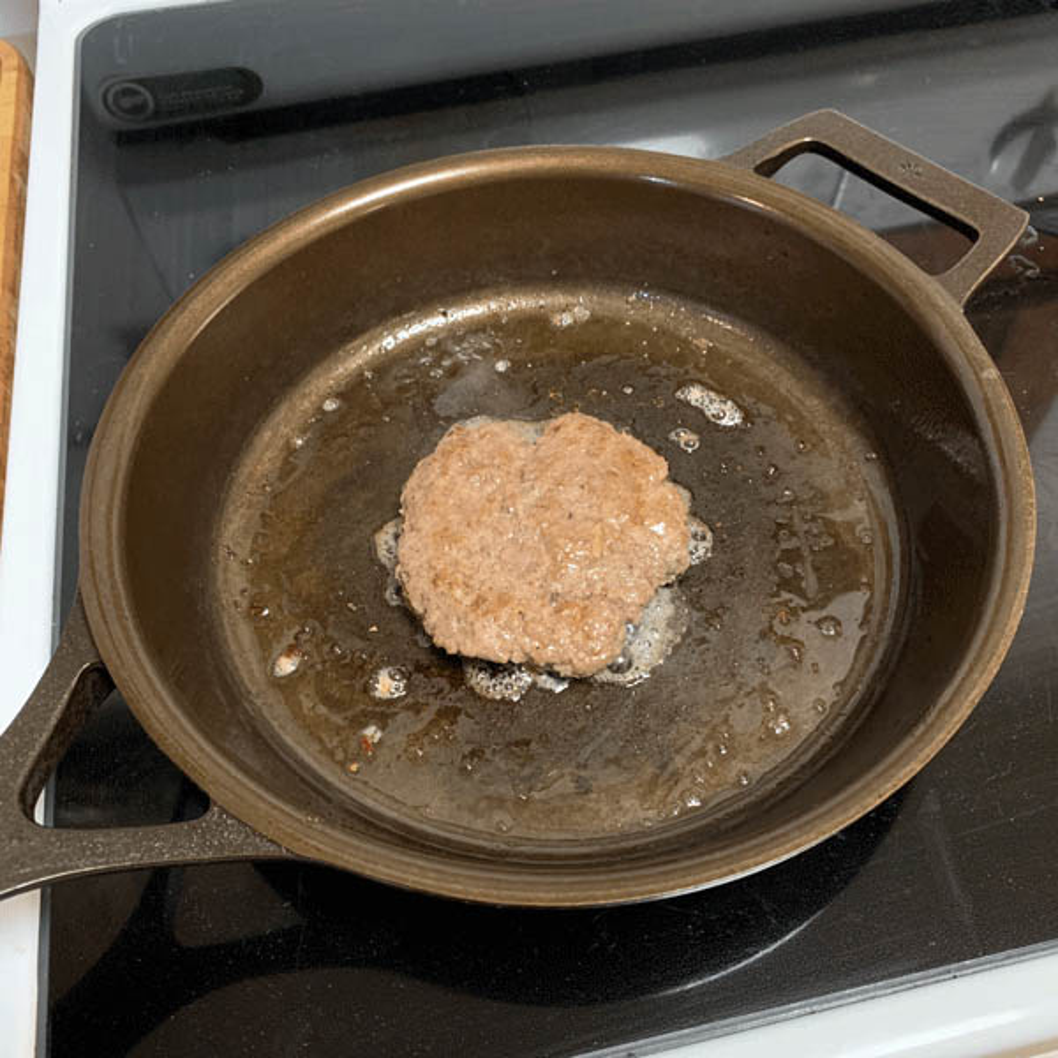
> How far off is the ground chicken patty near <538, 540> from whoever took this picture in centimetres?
55 cm
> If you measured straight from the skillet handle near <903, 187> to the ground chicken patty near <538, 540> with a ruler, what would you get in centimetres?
17 cm
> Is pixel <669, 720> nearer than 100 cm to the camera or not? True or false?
true
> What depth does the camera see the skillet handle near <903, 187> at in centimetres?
56 cm
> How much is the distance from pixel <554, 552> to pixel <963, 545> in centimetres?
13 cm
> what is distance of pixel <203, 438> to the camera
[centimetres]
57 cm
